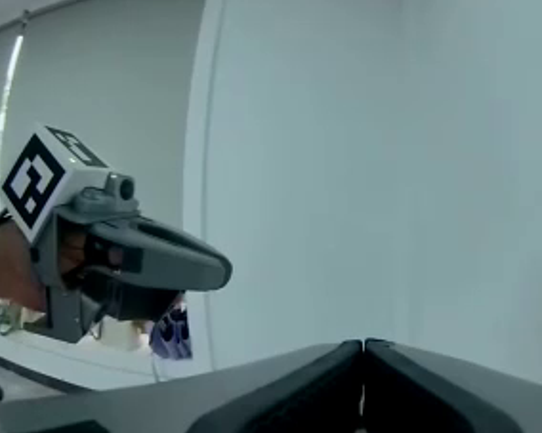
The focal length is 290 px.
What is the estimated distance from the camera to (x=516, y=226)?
1.613 ft

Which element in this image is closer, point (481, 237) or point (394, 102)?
point (481, 237)

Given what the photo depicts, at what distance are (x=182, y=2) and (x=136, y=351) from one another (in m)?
2.060

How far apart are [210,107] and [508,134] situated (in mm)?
1276

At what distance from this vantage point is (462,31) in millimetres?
696

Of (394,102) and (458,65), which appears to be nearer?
(458,65)

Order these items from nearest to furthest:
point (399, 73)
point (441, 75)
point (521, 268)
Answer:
1. point (521, 268)
2. point (441, 75)
3. point (399, 73)

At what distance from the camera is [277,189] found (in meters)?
1.321

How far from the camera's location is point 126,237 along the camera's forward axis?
0.678ft

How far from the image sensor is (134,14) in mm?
1719

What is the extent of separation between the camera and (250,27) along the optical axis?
1.354 metres

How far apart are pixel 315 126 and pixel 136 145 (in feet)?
3.521

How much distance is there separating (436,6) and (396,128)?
1.925ft

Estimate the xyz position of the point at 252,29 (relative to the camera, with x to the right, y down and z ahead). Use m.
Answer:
(-0.141, -0.950, 1.351)

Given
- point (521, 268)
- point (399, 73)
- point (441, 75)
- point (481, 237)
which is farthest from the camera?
point (399, 73)

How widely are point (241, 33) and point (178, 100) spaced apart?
20.42 inches

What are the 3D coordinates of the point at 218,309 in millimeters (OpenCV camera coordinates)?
(-258, 440, 1397)

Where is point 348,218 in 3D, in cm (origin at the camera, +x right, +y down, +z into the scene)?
(33.8, 1.1, 125.0)

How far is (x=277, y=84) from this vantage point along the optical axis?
1319 millimetres

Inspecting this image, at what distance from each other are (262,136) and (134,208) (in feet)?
3.723

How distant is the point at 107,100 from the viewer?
1.744 meters

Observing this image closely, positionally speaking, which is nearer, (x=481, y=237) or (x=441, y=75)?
(x=481, y=237)

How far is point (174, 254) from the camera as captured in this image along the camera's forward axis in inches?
8.10
